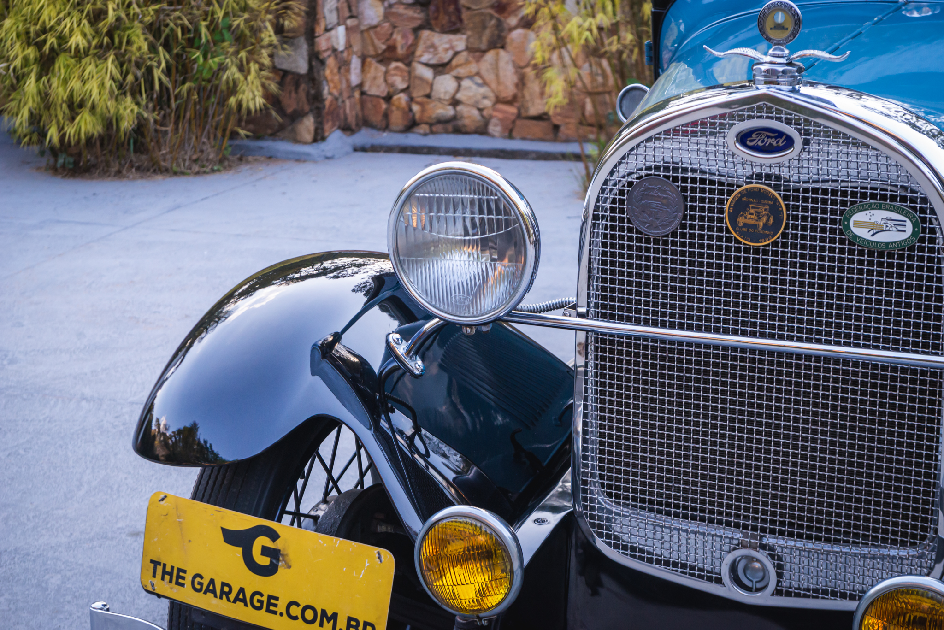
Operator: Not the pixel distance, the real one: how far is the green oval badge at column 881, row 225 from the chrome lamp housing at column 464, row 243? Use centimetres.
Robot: ~54.5 centimetres
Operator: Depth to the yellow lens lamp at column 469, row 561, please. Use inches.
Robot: ~69.2 inches
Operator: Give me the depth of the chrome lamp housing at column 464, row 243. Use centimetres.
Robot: ~174.0 centimetres
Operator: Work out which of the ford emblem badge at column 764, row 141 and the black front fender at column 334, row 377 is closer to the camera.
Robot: the ford emblem badge
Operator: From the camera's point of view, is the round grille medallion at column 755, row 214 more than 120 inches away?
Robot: no
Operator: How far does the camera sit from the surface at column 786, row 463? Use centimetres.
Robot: ~171.6 centimetres
